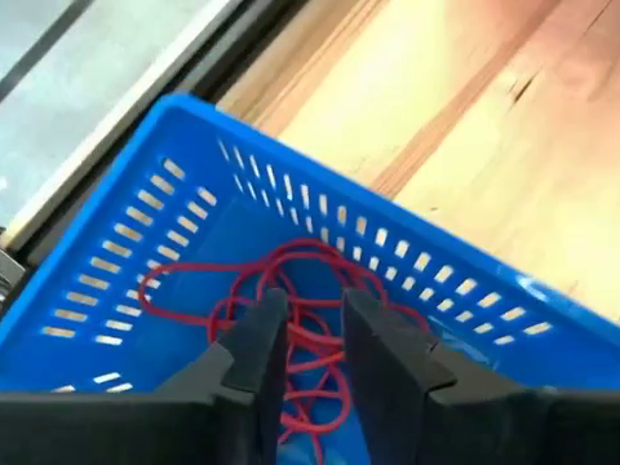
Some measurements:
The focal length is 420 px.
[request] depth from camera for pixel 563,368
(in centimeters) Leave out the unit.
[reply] 11.8
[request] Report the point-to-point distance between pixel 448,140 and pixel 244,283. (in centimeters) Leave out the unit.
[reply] 10.3
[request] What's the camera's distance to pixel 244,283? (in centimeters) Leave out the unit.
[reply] 17.2
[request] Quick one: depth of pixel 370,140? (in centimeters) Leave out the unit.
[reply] 18.2
